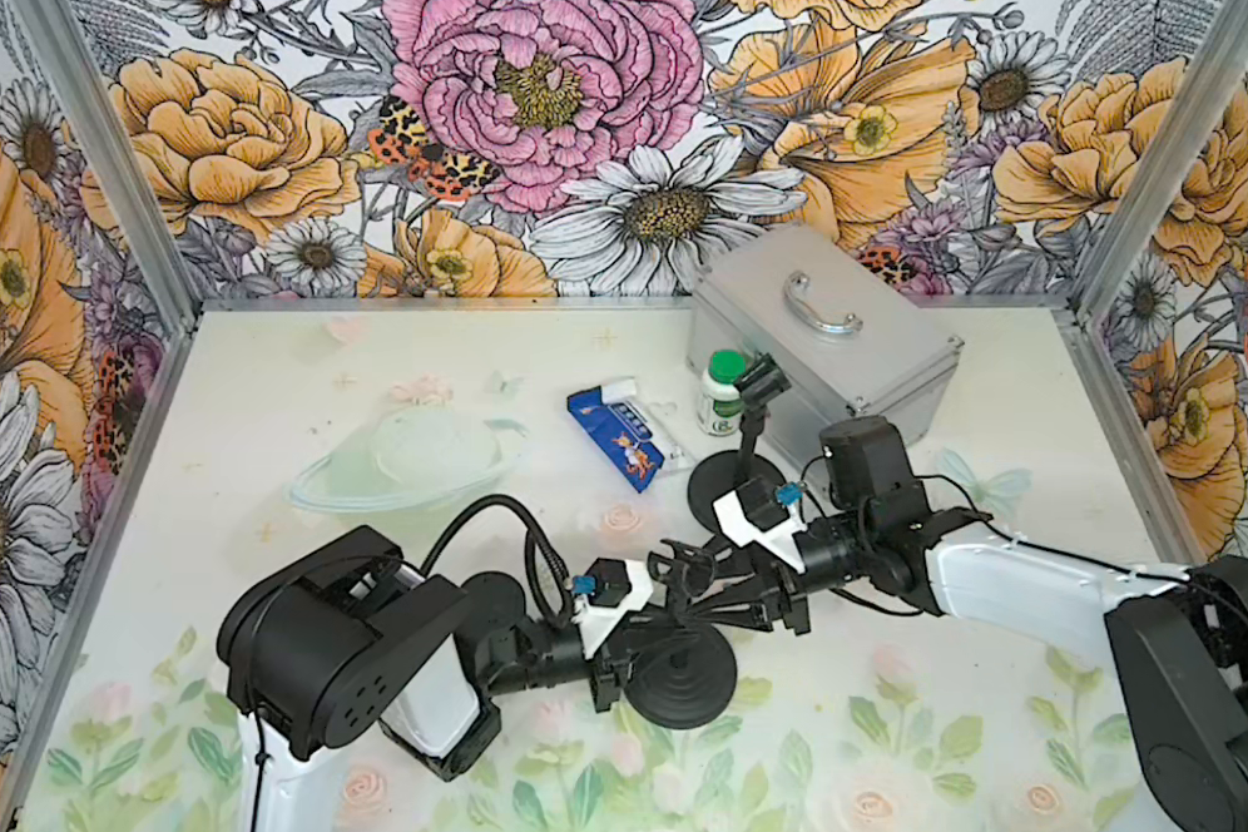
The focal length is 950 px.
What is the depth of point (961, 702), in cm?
90.2
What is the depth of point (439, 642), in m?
0.595
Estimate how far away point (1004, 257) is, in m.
1.230
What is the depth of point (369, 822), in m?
0.839
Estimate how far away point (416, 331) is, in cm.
122.4
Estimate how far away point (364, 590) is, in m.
0.625
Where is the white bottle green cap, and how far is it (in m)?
(718, 411), 1.072 m
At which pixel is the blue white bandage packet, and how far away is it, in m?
(613, 412), 1.079 m
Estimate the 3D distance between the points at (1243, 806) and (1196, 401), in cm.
73.3
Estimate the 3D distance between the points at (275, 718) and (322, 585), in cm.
8.1
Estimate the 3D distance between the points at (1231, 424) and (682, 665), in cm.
64.4
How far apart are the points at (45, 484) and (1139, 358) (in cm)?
126.0
